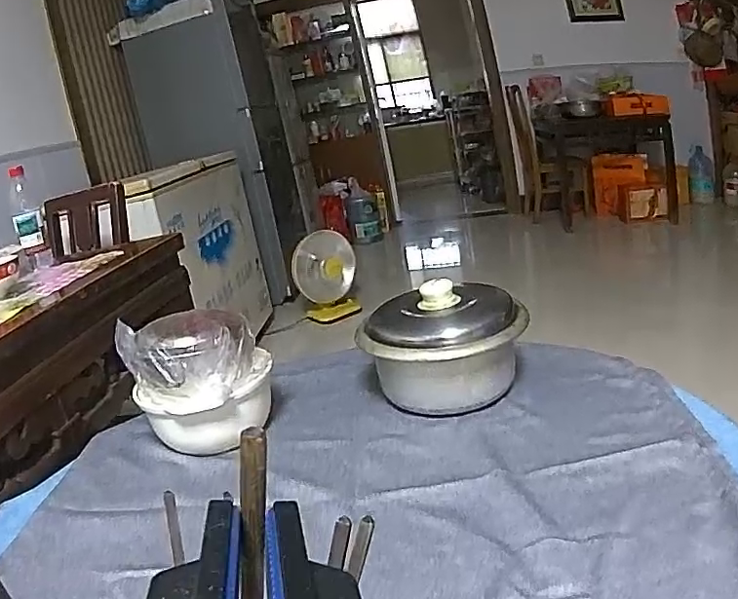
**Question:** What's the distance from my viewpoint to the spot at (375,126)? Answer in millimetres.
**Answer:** 4850 mm

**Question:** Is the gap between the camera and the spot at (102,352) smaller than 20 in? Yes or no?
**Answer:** No

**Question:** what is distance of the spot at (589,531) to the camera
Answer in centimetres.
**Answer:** 48.5 cm

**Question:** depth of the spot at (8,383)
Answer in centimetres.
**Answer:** 65.4 cm

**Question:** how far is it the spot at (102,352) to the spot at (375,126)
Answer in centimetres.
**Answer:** 427.9 cm

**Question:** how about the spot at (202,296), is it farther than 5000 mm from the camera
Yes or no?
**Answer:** No

